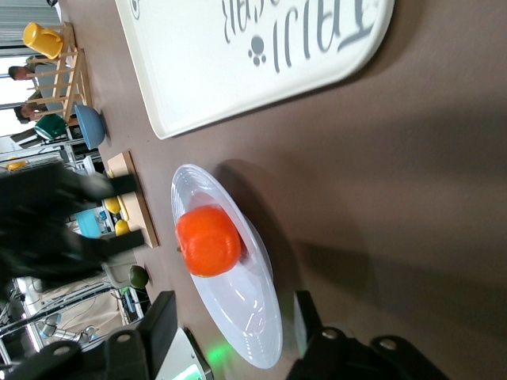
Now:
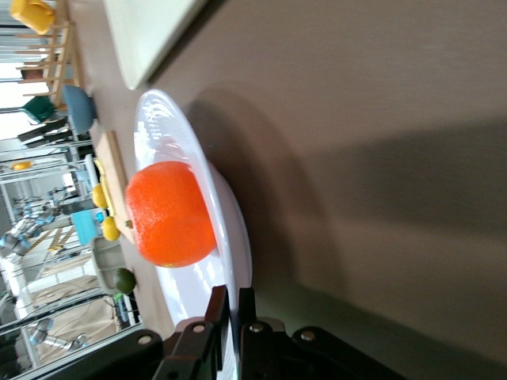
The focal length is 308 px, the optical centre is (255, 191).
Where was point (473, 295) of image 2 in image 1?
[371, 297]
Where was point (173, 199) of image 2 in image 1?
[212, 237]
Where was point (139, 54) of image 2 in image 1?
[166, 114]
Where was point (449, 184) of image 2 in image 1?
[358, 249]
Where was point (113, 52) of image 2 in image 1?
[133, 95]
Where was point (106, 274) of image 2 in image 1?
[113, 269]
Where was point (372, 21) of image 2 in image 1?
[323, 169]
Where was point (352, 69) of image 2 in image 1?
[315, 186]
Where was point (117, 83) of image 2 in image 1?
[137, 119]
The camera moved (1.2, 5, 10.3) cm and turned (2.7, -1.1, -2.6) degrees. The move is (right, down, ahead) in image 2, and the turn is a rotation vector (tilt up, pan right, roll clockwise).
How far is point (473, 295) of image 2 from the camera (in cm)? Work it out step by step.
Match in image 1: (371, 297)
Lens distortion: small
Corrected for the turn = (371, 297) rotated by (-2.7, 1.1, 2.6) degrees = (375, 320)
Parallax in x = 375 - 473 = -98 px
Pixels from centre = 375 - 255 = 120 px
Depth = (focal length * move right - pixels from centre * move ahead) / parallax = (308 * 1.2 - 120 * 10.3) / (-98) = (369.6 - 1236) / (-98) = -866.4 / (-98) = 8.8 cm
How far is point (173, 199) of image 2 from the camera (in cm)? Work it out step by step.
Match in image 1: (212, 237)
Lens distortion: small
Corrected for the turn = (212, 237) rotated by (-2.7, 1.1, 2.6) degrees = (215, 250)
Parallax in y = 250 - 199 = 51 px
Pixels from centre = 250 - 191 = 59 px
Depth = (focal length * move down - pixels from centre * move ahead) / parallax = (308 * 5 - 59 * 10.3) / 51 = (1540 - 607.7) / 51 = 932.3 / 51 = 18.3 cm
